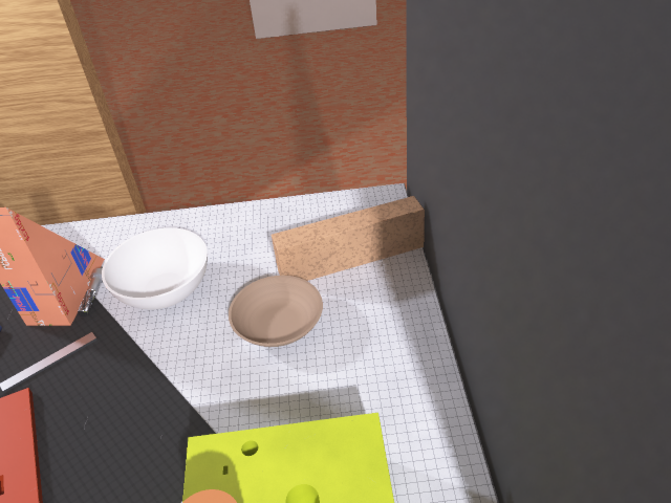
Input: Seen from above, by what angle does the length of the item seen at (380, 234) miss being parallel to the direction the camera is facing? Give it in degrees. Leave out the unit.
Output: 76
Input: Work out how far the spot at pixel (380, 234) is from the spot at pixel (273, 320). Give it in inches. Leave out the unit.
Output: 6.6
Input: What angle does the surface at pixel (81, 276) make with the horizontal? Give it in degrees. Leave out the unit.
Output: 90
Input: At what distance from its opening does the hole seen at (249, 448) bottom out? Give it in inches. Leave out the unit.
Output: 0.8
